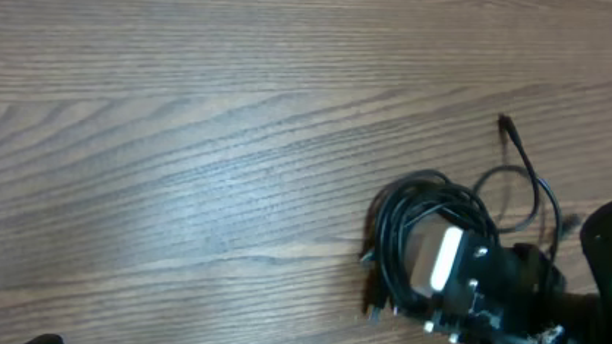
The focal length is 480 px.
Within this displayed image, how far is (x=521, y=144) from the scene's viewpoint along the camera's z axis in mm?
461

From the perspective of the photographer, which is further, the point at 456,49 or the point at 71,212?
the point at 456,49

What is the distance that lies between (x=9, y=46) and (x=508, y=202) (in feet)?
1.400

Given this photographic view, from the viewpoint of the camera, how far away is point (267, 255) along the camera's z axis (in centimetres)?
36.4

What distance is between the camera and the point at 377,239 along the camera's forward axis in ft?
1.239

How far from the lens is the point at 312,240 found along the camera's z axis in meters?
0.377

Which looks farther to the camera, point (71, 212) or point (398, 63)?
point (398, 63)

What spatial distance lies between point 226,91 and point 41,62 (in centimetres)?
12.9

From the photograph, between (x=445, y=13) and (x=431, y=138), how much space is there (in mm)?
123

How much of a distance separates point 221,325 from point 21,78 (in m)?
0.222

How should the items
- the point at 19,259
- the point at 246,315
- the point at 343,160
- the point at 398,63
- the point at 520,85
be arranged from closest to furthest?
the point at 19,259 < the point at 246,315 < the point at 343,160 < the point at 398,63 < the point at 520,85

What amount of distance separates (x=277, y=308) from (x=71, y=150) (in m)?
0.187

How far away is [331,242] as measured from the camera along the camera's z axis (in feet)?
1.254

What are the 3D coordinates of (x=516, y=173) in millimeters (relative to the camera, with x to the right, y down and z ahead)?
(200, 2, 453)

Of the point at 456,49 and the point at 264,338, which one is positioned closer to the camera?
the point at 264,338

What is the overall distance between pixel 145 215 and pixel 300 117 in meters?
0.143

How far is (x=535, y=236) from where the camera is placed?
45.0 centimetres

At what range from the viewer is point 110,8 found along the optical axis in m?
0.354

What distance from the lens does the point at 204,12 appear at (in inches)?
14.85

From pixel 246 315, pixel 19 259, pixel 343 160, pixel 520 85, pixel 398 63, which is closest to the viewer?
pixel 19 259

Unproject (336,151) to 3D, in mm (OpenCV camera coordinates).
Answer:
(25, -17, 396)

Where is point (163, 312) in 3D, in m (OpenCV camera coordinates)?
(-0.101, 0.100, 0.333)

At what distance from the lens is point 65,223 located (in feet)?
1.056
